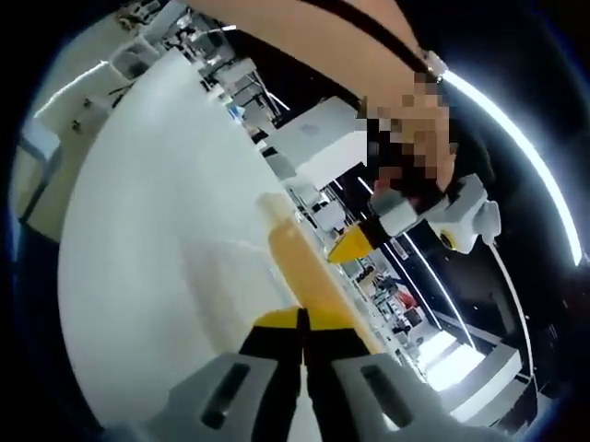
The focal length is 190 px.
**Question:** Estimate how far from the lens the surface at (266,289) is. (in cm)
**Answer:** 24.6

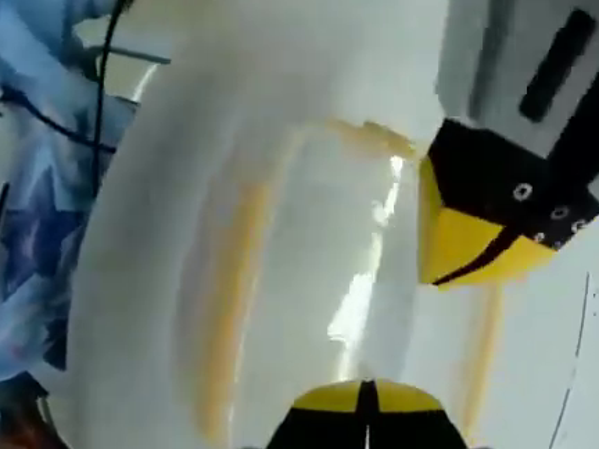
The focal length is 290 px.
**Question:** Estimate how far from the lens the surface at (161,401) is. (in cm)
**Answer:** 15.8

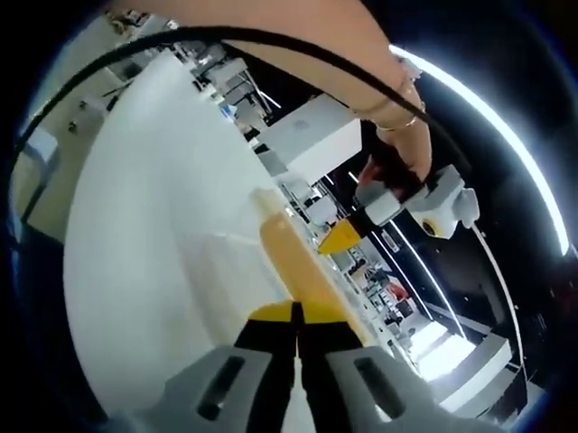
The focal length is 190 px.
**Question:** Estimate how far from the lens the surface at (148,265) is. (in cm)
**Answer:** 10.1

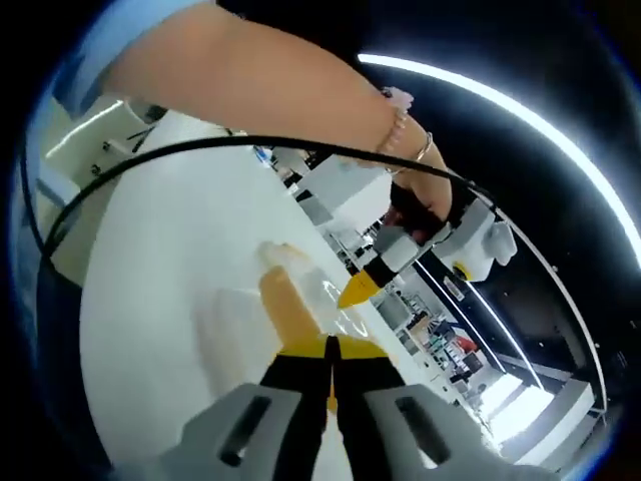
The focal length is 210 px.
**Question:** Estimate how far from the lens the surface at (363,358) is. (in cm)
**Answer:** 8.2

